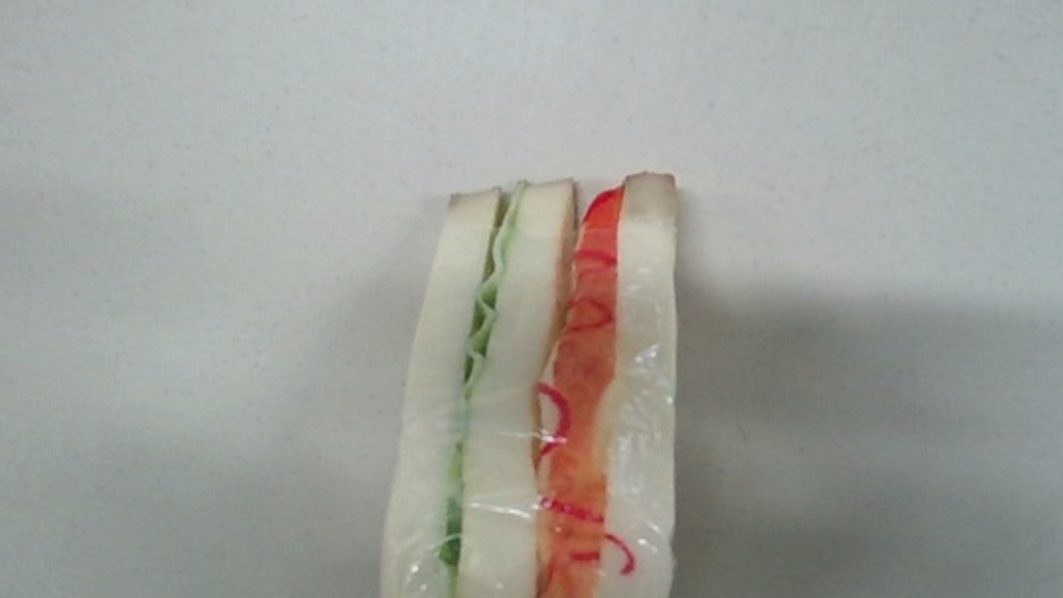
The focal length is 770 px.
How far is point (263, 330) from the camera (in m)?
0.191
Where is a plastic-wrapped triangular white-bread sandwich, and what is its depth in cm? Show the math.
Location: (529, 514)
Opposite edges: (388, 518), (672, 522)
Apparent size = sqrt((672 - 388)^2 + (522 - 518)^2) = 284 px
Actual size ≈ 4.8 cm
Depth = focal length * actual size / apparent size = 770 * 4.8 / 284 = 13.0 cm
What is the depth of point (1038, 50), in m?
0.164
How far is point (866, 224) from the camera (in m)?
0.176
